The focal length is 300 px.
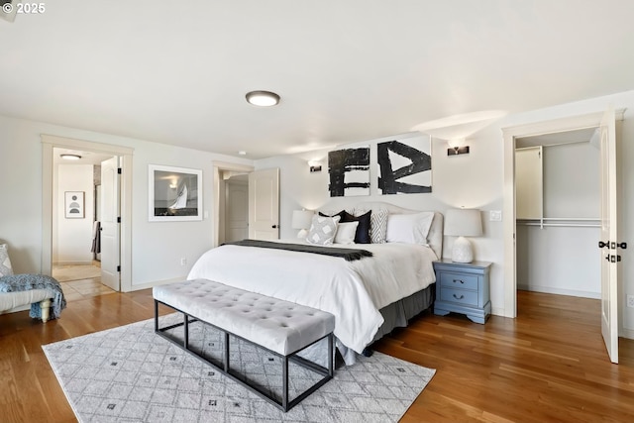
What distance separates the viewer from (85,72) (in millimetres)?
2389

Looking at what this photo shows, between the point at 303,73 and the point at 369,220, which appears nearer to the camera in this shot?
the point at 303,73

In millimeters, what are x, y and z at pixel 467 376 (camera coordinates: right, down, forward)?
(1048, 1155, 2129)

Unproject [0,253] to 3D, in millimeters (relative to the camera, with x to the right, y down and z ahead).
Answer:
(-3377, 444, 3254)

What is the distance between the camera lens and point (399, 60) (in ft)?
7.26

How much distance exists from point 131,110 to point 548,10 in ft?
11.8

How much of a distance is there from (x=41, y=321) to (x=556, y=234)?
6507 mm

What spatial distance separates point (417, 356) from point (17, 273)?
446cm

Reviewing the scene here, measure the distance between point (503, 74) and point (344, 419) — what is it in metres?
2.71

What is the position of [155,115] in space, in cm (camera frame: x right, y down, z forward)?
(-182, -108, 343)

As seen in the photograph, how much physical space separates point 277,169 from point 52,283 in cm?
365

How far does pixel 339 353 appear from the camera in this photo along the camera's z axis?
2385 millimetres

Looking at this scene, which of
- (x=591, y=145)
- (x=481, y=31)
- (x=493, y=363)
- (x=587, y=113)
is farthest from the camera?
(x=591, y=145)

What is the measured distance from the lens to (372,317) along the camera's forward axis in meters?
2.19

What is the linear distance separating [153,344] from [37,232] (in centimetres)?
242

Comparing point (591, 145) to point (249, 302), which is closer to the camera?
point (249, 302)

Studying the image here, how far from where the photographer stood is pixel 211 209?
5.55m

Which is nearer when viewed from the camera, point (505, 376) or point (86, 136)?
point (505, 376)

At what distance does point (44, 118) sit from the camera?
3559 mm

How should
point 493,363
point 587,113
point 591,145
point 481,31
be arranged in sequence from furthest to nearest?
point 591,145 → point 587,113 → point 493,363 → point 481,31

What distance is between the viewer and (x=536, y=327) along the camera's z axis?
306 cm

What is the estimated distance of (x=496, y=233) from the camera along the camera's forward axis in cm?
351

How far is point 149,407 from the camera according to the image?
1.79 meters
